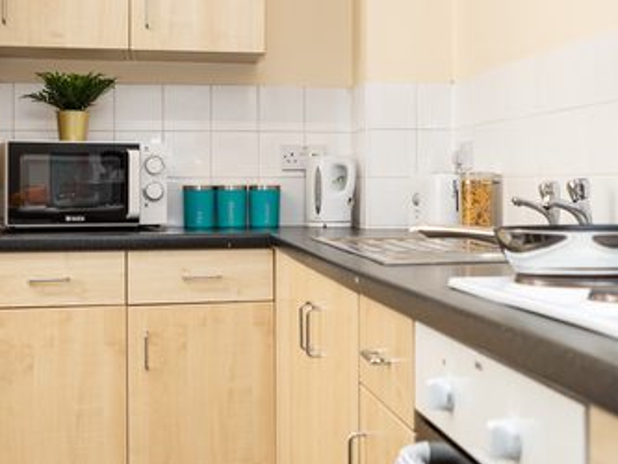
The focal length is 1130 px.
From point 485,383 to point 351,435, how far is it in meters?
0.72

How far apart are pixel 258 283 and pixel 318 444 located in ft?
3.01

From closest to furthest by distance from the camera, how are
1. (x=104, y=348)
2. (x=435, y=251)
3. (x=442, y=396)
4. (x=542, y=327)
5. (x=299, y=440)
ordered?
(x=542, y=327), (x=442, y=396), (x=435, y=251), (x=299, y=440), (x=104, y=348)

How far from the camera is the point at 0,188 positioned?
3580mm

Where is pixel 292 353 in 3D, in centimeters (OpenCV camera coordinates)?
(-4, 30, 278)

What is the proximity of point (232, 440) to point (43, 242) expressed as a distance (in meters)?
0.74

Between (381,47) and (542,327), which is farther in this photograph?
(381,47)

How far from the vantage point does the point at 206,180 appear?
380 centimetres

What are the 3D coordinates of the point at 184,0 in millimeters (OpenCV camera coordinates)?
(-363, -688, 3462)

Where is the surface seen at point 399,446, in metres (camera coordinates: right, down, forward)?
(0.13, 0.30, 1.59)

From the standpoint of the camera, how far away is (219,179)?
3805 millimetres

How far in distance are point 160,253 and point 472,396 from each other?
6.55 feet

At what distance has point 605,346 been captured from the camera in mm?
909

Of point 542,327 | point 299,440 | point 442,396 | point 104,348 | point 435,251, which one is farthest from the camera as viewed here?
point 104,348

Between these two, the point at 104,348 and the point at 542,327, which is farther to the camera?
the point at 104,348

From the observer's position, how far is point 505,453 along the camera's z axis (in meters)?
1.09

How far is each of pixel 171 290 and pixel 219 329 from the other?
0.55 ft

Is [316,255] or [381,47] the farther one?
[381,47]

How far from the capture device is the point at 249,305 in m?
3.18

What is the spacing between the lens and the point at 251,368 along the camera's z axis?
3.19 meters

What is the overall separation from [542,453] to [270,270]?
2.19 meters

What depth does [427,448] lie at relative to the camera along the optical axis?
1.33 m

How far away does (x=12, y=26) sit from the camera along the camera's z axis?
133 inches
